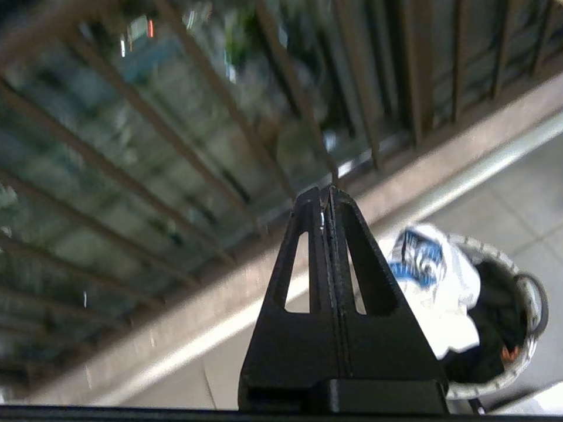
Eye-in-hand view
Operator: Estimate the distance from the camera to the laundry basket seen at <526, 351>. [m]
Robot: 0.824m
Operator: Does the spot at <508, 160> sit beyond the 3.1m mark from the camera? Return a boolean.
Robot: false
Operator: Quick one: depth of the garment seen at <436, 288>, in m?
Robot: 0.842m
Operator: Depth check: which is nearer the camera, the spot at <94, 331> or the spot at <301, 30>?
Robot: the spot at <301, 30>
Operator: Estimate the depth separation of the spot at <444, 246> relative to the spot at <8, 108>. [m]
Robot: 0.267m
